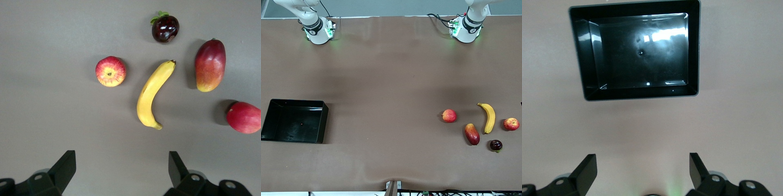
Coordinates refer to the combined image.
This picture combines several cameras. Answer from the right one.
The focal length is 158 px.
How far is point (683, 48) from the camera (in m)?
0.498
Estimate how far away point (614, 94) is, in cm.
49.0
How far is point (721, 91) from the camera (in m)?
0.532
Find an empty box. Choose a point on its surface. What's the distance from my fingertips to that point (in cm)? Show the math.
Where the fingertips would meet: pixel (643, 156), depth ≈ 16.4 cm
Empty box: pixel (693, 48), depth ≈ 45.3 cm
Forward = object depth − fingertip depth = 45.3 − 16.4 = 28.9 cm
Right of the fingertips ≈ 12.6 cm
Down from the fingertips ≈ -20.3 cm
Distance = √(forward² + right² + down²) = √(28.9² + 12.6² + (-20.3)²) = 37.5 cm
